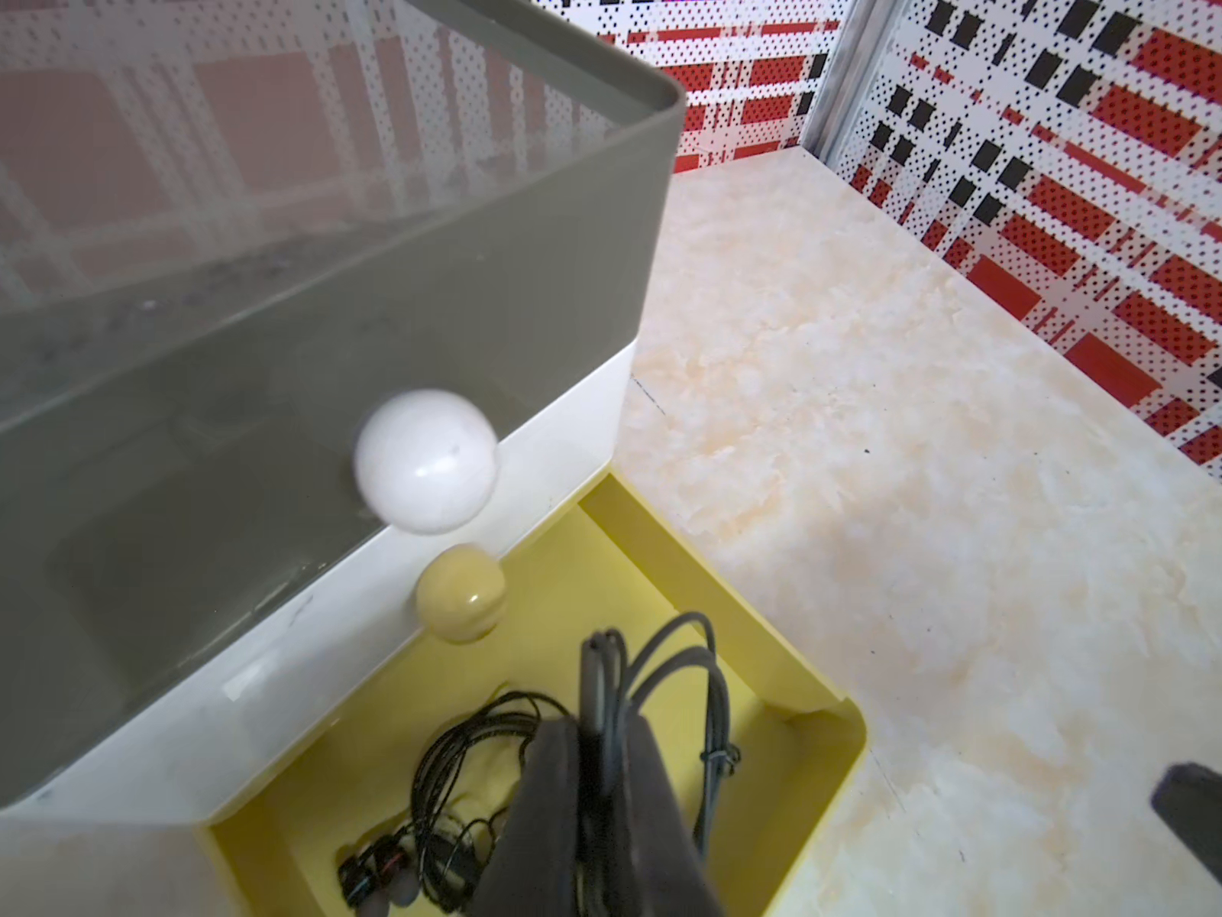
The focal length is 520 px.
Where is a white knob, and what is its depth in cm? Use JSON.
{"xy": [426, 466], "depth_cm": 9.7}
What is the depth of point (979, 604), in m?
0.303
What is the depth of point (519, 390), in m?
0.138
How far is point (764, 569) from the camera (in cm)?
30.1
